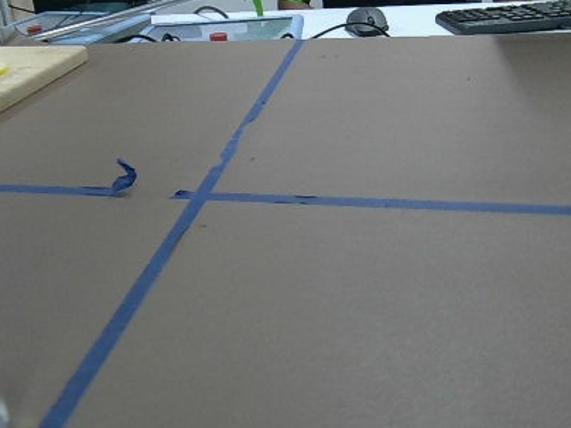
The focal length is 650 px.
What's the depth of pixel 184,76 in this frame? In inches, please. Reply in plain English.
Looks like 25.2 inches.

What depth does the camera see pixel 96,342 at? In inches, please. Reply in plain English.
Looks like 11.2 inches.

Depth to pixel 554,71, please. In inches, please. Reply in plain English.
I'd estimate 23.5 inches.

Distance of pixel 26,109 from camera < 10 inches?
no

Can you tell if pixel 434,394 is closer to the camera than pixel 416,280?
yes

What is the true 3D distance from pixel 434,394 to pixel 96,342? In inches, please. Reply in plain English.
It comes to 5.6 inches.

